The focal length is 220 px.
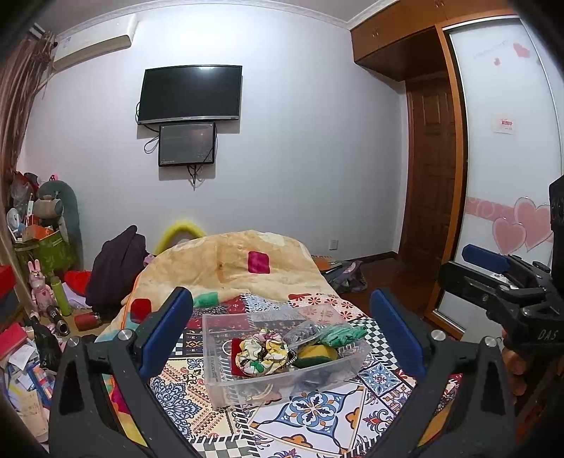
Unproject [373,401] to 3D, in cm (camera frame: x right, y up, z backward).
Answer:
(14.5, -27.8, -24.0)

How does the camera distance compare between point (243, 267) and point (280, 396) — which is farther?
point (243, 267)

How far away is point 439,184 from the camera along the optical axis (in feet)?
5.243

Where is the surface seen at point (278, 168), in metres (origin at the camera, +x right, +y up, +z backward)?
(-0.031, 0.450, -1.593)

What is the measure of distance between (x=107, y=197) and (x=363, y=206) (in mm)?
2188

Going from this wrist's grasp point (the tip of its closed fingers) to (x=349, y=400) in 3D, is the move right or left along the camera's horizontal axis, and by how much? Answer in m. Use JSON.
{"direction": "right", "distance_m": 0.107}

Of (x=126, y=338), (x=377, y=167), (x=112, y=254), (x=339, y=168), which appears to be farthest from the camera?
(x=377, y=167)

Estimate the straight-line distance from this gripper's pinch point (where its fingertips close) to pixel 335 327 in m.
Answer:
0.250

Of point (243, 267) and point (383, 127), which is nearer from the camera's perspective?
point (243, 267)

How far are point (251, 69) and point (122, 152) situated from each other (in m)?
1.130

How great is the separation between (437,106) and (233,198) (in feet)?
6.818

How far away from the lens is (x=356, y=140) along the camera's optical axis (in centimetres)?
176.3

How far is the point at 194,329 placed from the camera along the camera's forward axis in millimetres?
410

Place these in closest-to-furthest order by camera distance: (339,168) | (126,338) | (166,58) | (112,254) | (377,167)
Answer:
1. (126,338)
2. (112,254)
3. (166,58)
4. (339,168)
5. (377,167)

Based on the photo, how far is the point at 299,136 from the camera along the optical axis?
5.193 ft

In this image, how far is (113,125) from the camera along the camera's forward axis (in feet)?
3.518

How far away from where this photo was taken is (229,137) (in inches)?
55.57

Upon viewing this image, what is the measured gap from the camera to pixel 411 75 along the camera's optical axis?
1.543 meters

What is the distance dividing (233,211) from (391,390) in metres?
1.469

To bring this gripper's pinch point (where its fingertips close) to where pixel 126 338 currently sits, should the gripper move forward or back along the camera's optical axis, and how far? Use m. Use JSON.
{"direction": "back", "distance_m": 0.069}

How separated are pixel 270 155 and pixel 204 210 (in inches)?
24.59

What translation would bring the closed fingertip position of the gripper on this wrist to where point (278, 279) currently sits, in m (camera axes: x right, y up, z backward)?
(-0.013, -0.146, -0.622)

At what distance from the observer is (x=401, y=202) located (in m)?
2.111

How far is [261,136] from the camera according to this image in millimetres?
1488

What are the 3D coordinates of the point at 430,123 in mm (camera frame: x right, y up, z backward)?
(1449, 1024, -1577)

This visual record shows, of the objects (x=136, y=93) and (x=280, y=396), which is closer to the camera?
(x=280, y=396)

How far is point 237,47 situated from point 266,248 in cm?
155.4
